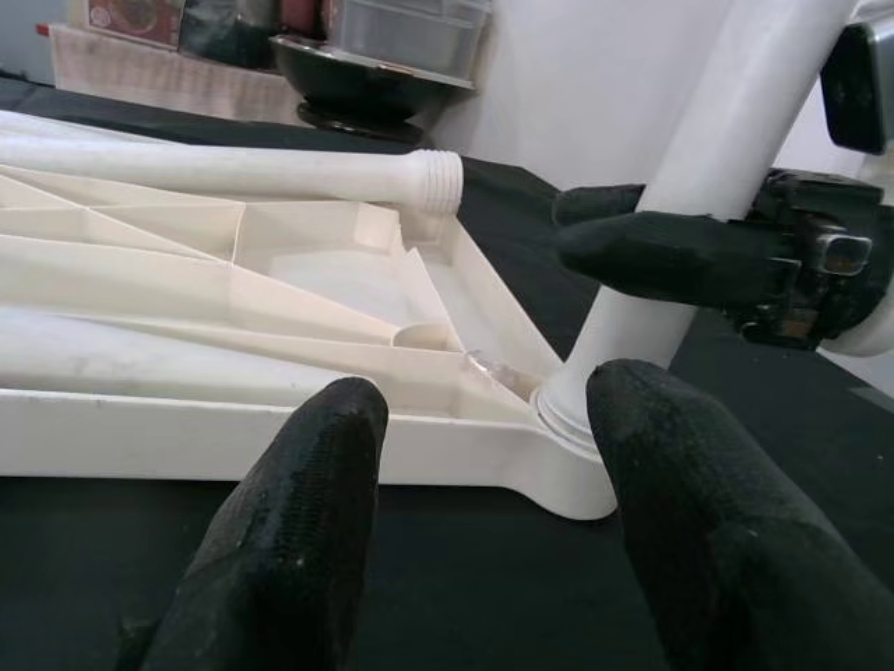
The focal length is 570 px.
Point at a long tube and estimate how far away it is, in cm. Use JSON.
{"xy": [423, 181], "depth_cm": 43.3}
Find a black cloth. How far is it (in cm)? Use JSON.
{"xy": [485, 580], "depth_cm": 20.4}
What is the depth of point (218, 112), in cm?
112.5
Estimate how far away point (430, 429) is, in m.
0.215
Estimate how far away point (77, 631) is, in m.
0.157
